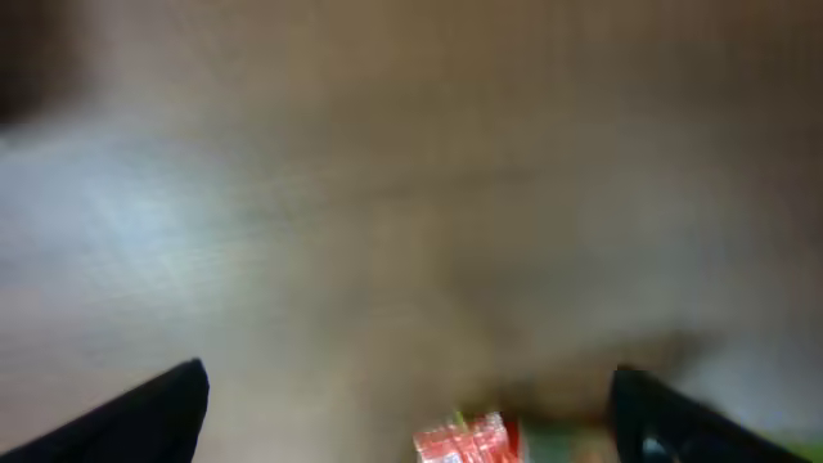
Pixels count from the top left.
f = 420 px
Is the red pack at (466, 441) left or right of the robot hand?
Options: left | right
right
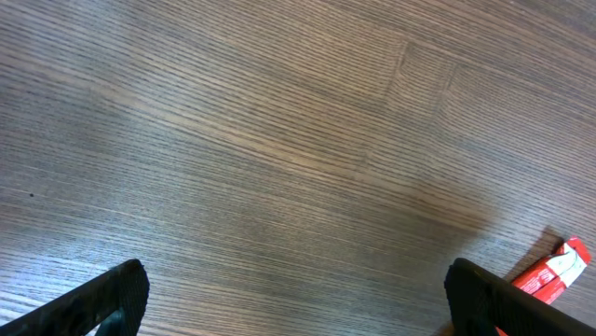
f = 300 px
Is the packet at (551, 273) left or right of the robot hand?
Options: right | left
right
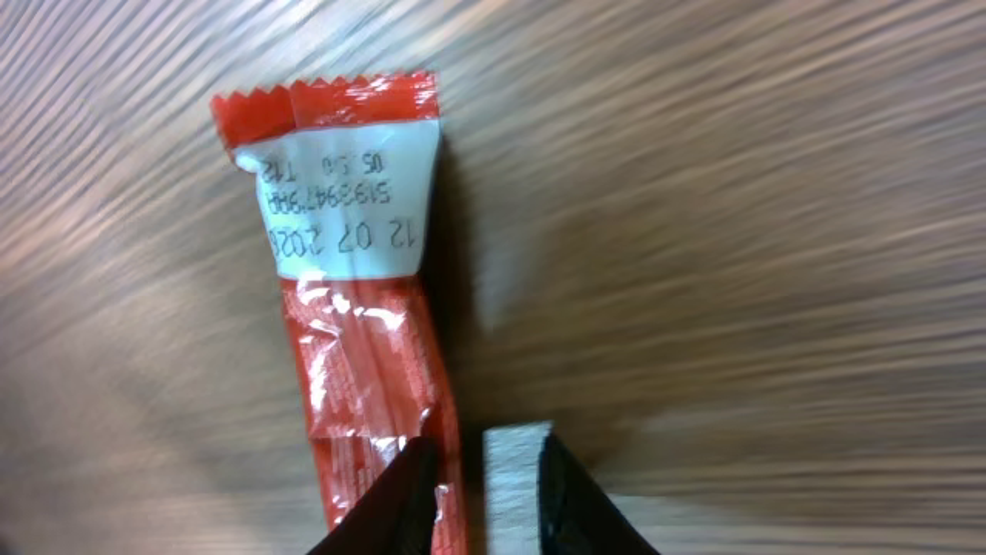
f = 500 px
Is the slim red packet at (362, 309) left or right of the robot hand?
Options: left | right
left
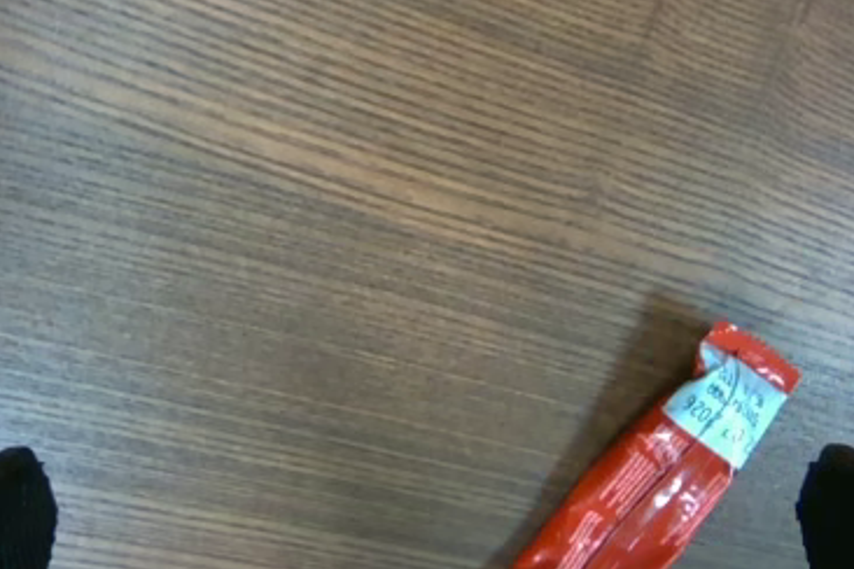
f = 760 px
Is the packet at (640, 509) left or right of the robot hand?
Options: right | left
right
